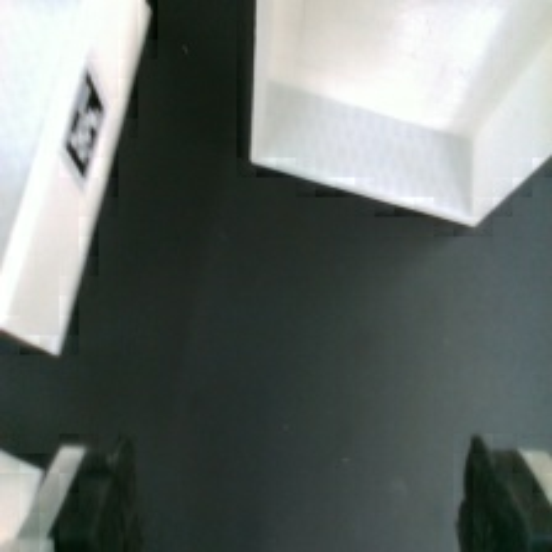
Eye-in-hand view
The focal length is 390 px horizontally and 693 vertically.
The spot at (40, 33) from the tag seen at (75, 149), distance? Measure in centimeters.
Approx. 6.1 cm.
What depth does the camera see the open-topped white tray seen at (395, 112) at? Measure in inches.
Approx. 7.7 in.
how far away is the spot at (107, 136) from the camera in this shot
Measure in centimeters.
Approx. 17.6 cm.
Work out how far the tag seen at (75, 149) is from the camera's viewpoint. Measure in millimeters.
Approx. 152 mm.
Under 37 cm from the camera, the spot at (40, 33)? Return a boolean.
True
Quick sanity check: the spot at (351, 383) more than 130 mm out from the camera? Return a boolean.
True
